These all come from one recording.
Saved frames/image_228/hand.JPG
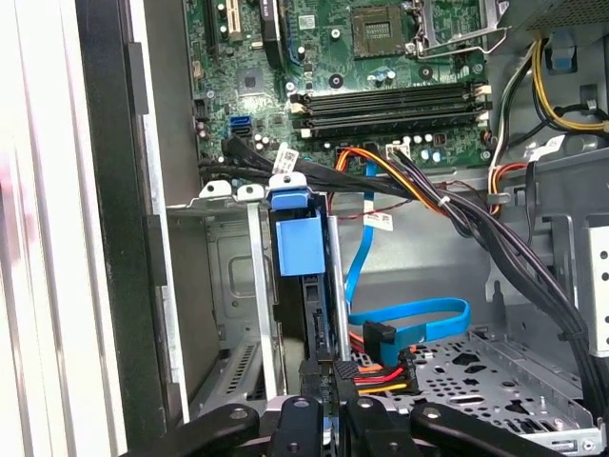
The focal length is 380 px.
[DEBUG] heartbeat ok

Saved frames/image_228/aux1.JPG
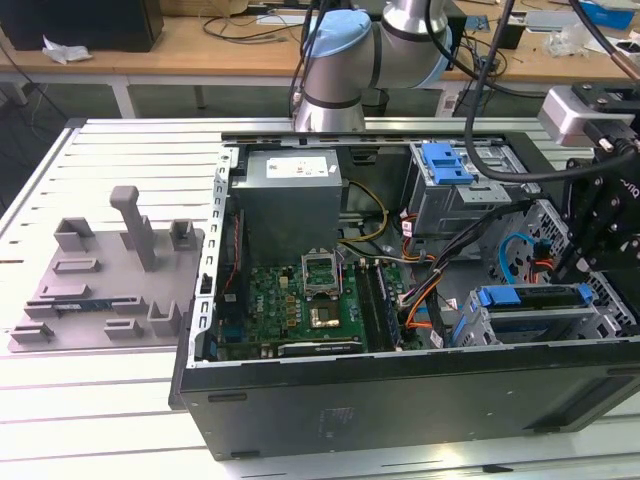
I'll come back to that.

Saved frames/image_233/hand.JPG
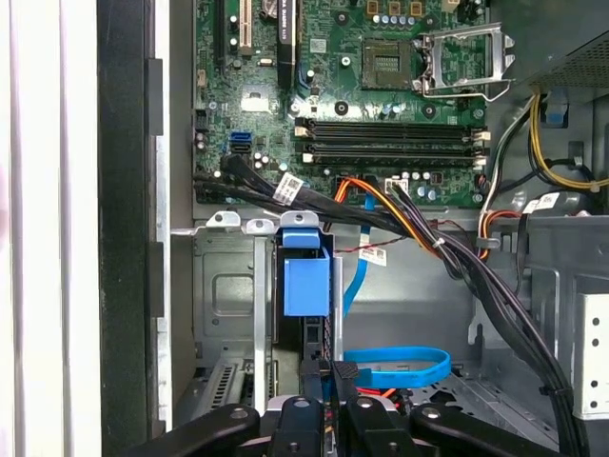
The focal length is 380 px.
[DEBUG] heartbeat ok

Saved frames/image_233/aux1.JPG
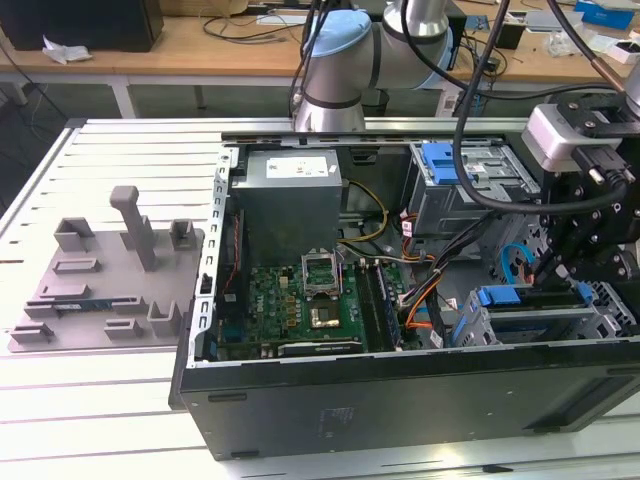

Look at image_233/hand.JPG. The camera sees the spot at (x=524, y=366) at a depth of 27.6 centimetres.
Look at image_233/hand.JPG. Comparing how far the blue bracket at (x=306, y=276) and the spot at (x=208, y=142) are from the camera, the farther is the spot at (x=208, y=142).
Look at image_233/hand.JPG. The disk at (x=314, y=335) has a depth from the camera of 18.0 centimetres.
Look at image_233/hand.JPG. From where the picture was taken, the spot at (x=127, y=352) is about 15.2 centimetres away.
